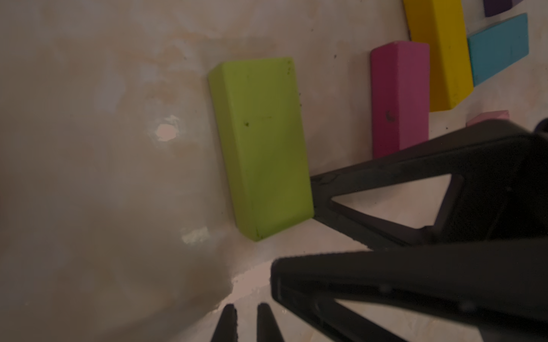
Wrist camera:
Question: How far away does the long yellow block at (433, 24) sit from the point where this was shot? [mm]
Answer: 149 mm

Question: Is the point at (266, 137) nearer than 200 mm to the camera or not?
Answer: yes

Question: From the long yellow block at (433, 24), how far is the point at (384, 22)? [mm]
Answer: 27 mm

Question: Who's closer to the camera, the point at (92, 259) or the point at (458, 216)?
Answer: the point at (92, 259)

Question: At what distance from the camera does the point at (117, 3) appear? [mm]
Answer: 77 mm

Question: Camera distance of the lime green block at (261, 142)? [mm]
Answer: 90 mm

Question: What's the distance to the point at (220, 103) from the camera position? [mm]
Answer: 87 mm

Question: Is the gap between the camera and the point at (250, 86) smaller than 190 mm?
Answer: yes

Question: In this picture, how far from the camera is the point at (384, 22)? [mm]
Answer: 147 mm

